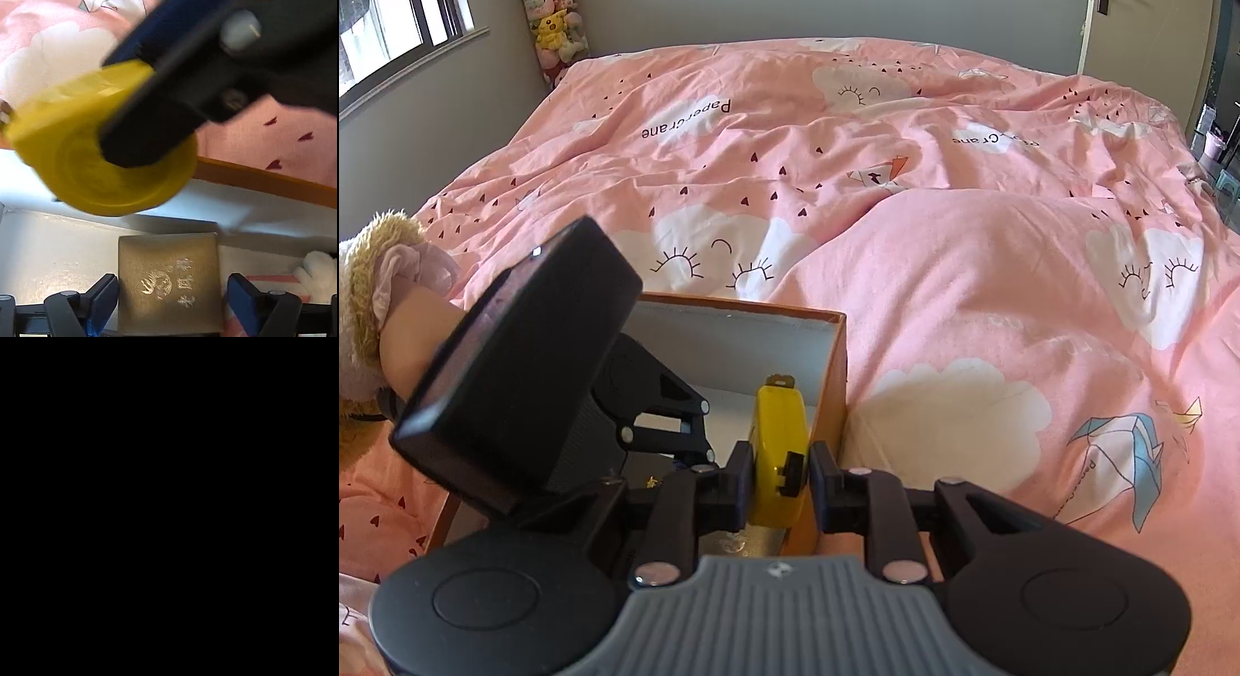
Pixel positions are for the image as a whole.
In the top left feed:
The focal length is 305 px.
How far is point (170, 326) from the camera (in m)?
0.14
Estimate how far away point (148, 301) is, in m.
0.14
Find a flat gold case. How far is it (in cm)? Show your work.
Pixel: (168, 282)
Opposite edges: (166, 234), (170, 334)
Size in pixels = √((170 - 166)² + (334 - 234)²) = 100 px
Actual size ≈ 4.8 cm
Distance from the camera = focal length × actual size / size in pixels = 305 × 4.8 / 100 = 14.6 cm
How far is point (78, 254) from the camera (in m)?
0.18
